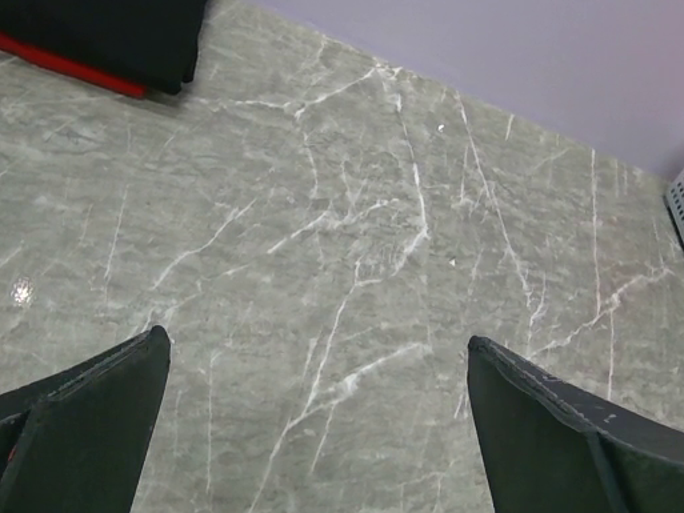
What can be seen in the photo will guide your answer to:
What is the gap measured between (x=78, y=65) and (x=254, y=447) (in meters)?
0.353

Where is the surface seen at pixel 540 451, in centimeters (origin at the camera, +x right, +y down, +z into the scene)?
(3.7, 3.6, 9.5)

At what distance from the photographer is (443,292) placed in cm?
51.1

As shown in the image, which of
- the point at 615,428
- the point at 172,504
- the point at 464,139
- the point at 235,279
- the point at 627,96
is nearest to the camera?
the point at 615,428

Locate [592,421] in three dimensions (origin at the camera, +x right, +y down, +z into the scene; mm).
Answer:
(41, 27, 84)

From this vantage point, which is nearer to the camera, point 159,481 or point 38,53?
point 159,481

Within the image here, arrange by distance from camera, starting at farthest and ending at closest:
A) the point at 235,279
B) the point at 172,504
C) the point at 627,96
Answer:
the point at 627,96, the point at 235,279, the point at 172,504

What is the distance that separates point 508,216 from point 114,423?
1.861ft

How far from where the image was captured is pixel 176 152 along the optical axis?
0.467m

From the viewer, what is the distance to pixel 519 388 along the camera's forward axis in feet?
0.348

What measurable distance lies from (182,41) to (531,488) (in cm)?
49.2

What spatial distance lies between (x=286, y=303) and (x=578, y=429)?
0.361 m

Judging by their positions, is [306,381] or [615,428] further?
[306,381]

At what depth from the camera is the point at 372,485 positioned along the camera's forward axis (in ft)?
1.248

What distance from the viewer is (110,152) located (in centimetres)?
43.8

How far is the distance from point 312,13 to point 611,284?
48.7cm

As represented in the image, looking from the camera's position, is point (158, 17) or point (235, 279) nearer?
point (235, 279)

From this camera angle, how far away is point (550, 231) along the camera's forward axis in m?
0.635

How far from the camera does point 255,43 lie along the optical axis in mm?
591

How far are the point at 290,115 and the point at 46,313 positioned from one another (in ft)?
1.022

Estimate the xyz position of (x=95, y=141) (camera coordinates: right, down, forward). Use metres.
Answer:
(-0.207, -0.096, 0.438)

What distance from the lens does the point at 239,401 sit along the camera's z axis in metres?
0.373

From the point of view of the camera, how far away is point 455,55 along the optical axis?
678mm
